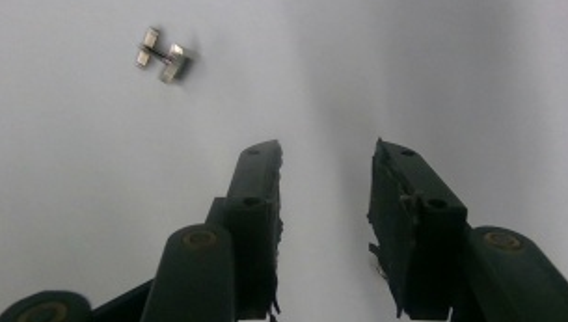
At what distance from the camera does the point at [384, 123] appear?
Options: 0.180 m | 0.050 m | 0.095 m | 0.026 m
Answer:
0.180 m
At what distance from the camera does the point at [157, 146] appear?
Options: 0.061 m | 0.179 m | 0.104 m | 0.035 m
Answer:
0.179 m
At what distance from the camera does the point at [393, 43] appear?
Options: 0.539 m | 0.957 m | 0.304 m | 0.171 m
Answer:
0.171 m
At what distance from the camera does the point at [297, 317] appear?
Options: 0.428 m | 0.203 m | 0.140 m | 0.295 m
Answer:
0.203 m
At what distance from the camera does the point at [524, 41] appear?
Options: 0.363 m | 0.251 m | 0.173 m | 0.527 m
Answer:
0.173 m
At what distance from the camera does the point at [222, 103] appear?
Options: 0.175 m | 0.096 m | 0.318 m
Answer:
0.175 m
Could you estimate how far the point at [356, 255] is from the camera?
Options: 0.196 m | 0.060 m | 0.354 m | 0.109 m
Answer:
0.196 m
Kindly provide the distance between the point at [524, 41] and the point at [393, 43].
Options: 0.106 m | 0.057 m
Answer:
0.057 m
